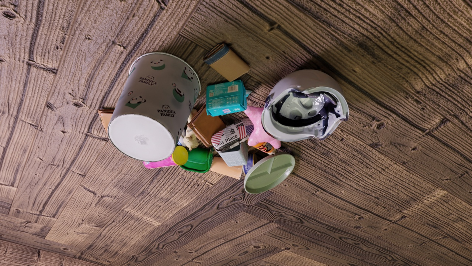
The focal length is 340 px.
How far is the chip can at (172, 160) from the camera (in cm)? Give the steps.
Edges: (146, 168), (186, 149)
Real span parallel to the image plane ~ 17.2 cm
Apparent span = sqrt((186 - 146)**2 + (168 - 149)**2) = 44 px
Distance = focal length * real span / apparent span = 340 * 17.2 / 44 = 132.9 cm
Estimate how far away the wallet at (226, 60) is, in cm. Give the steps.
Edges: (211, 49), (240, 76)
Real span parallel to the image plane ~ 11.6 cm
Apparent span = sqrt((240 - 211)**2 + (76 - 49)**2) = 40 px
Distance = focal length * real span / apparent span = 340 * 11.6 / 40 = 98.6 cm
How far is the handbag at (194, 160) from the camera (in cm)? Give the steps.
Edges: (180, 166), (211, 166)
Real span parallel to the image plane ~ 12.3 cm
Apparent span = 211 - 180 = 31 px
Distance = focal length * real span / apparent span = 340 * 12.3 / 31 = 134.9 cm
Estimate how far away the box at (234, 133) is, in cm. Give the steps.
Edges: (213, 146), (253, 125)
Real span parallel to the image plane ~ 15.5 cm
Apparent span = sqrt((253 - 213)**2 + (146 - 125)**2) = 45 px
Distance = focal length * real span / apparent span = 340 * 15.5 / 45 = 117.1 cm
